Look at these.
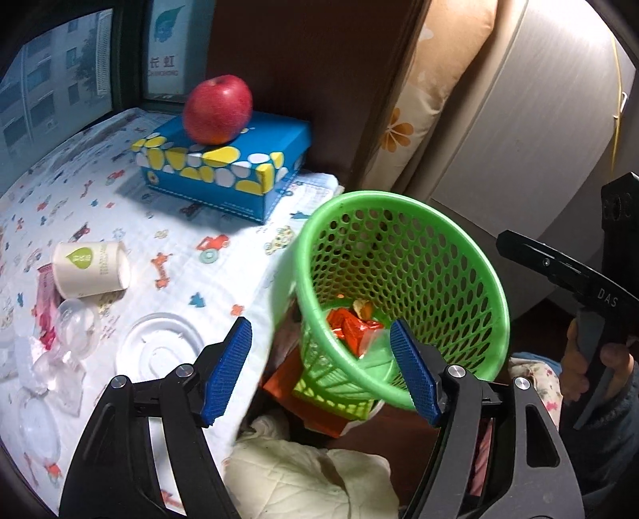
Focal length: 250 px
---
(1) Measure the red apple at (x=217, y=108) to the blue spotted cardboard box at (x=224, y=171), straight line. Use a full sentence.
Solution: The distance separating the red apple at (x=217, y=108) and the blue spotted cardboard box at (x=224, y=171) is roughly 7.2 cm.
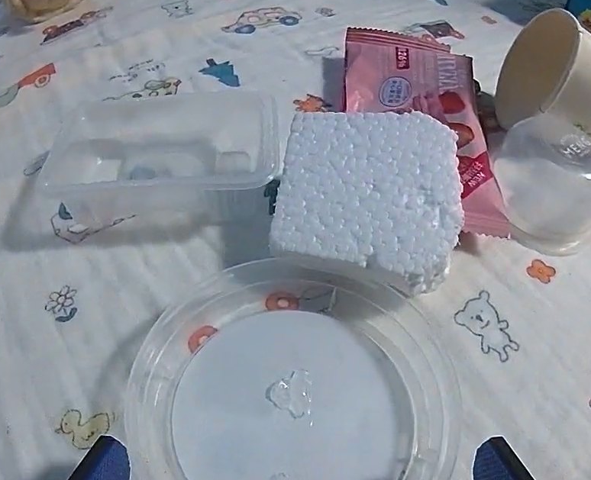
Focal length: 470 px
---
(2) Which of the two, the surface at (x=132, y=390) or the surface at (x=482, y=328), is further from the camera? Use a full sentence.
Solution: In this photo, of the surface at (x=132, y=390) and the surface at (x=482, y=328), the more distant one is the surface at (x=482, y=328).
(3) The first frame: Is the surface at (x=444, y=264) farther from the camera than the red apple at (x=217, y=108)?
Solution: yes
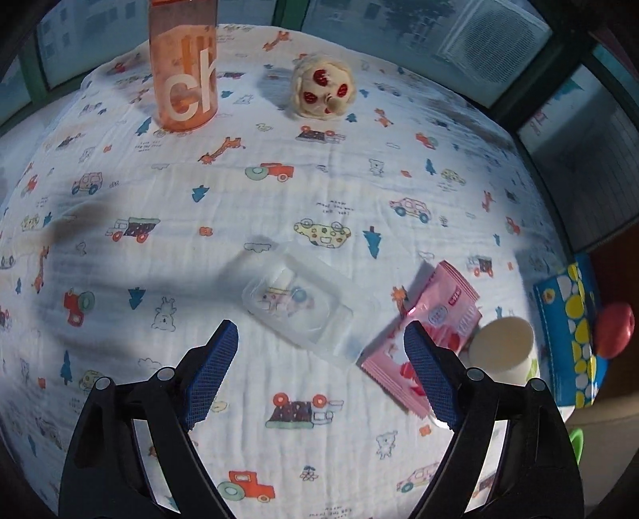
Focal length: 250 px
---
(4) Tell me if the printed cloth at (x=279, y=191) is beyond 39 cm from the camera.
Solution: no
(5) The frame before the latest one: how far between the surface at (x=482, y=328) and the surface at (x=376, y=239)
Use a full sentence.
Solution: The distance of the surface at (x=482, y=328) from the surface at (x=376, y=239) is about 5.3 cm.
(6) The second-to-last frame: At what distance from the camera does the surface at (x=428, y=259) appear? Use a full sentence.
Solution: The distance between the camera and the surface at (x=428, y=259) comes out to 14.3 cm.
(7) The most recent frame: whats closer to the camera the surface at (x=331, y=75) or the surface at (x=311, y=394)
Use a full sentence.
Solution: Looking at the surface at (x=331, y=75) and the surface at (x=311, y=394), the camera sits closer to the surface at (x=311, y=394).
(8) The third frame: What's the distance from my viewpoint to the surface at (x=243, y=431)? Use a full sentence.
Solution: The surface at (x=243, y=431) appears at a camera distance of 14.1 cm.
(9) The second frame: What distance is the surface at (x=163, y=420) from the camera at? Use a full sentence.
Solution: Judging by eye, the surface at (x=163, y=420) is 13.2 cm from the camera.
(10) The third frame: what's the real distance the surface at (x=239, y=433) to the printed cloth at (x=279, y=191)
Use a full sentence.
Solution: The distance from the surface at (x=239, y=433) to the printed cloth at (x=279, y=191) is 20.8 cm.
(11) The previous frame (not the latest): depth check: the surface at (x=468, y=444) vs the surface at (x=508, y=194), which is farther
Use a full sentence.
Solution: Comparing the surface at (x=508, y=194) and the surface at (x=468, y=444), the more distant object is the surface at (x=508, y=194).
